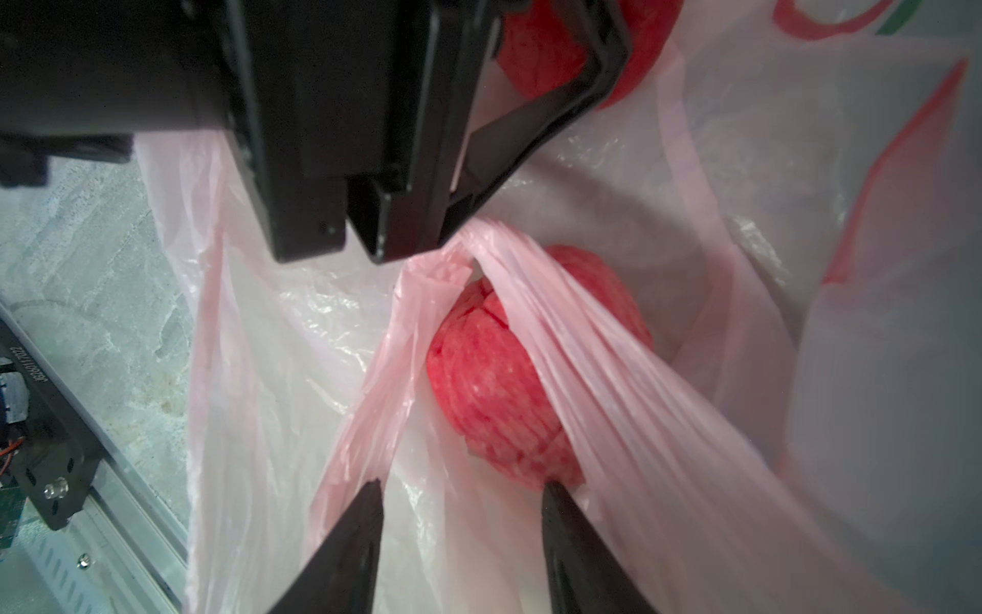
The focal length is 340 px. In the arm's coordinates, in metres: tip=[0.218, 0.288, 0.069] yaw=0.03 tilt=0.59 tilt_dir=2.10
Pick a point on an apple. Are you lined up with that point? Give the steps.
Apple: pixel (493, 382)
Where the gripper would land: (495, 469)
Error right in the picture: about 0.002 m
Error up in the picture: about 0.029 m
Picture right, in the arm's axes = (cos(yaw), sin(yaw)) = (cos(0.03), sin(0.03)) = (1.000, 0.030)
Picture up, in the arm's axes = (-sin(yaw), cos(yaw)) = (-0.030, 1.000)
Move = error right * picture right + error up * picture up = 0.002 * (1.000, 0.030) + 0.029 * (-0.030, 1.000) = (0.001, 0.029) m
Target = tip + move = (0.218, 0.288) + (0.001, 0.029) = (0.219, 0.317) m
Distance to move = sqrt(0.001^2 + 0.029^2) = 0.029 m
Lined up (within 0.02 m)? 0.029 >= 0.02, so no
